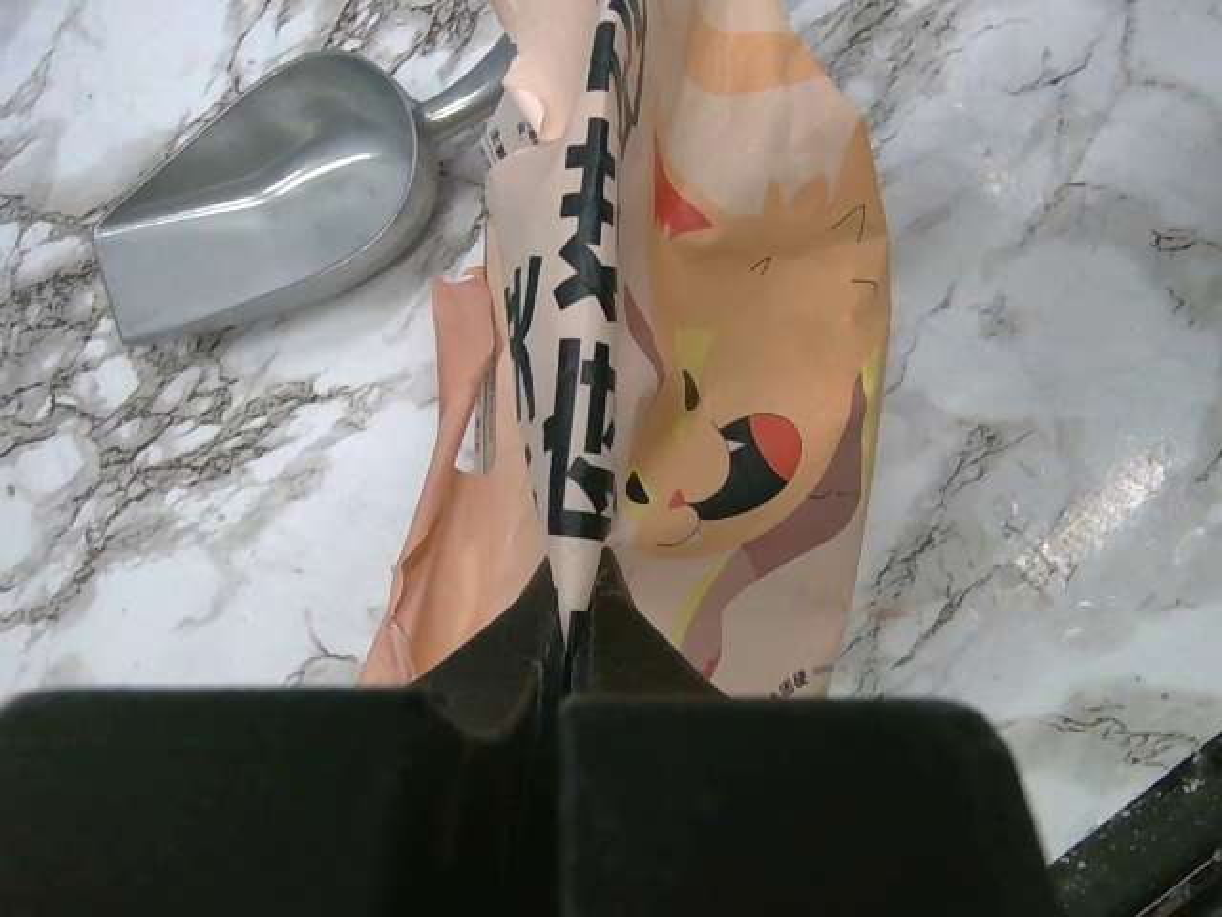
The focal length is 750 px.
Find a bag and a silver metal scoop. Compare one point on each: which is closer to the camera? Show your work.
Bag: pixel (680, 342), depth ≈ 15.2 cm
Silver metal scoop: pixel (302, 190), depth ≈ 30.6 cm
Depths: 15.2 < 30.6
Answer: bag
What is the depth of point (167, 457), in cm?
30.5
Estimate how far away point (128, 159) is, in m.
0.323
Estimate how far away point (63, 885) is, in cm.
2.9
